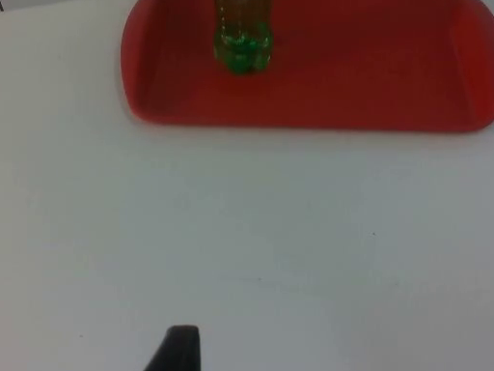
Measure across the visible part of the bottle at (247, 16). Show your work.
Real size ~ 5.2 cm
Endpoints: (216, 16), (269, 16)
Size in the image = 269 - 216 = 53 px
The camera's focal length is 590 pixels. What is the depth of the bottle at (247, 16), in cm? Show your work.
Depth = focal length * real size / size in the image = 590 * 5.2 / 53 = 57.9 cm
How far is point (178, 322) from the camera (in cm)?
44.4
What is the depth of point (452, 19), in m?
0.655
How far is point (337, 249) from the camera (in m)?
0.481
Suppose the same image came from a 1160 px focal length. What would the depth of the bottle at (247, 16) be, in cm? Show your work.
Depth = focal length * real size / size in the image = 1160 * 5.2 / 53 = 113.8 cm
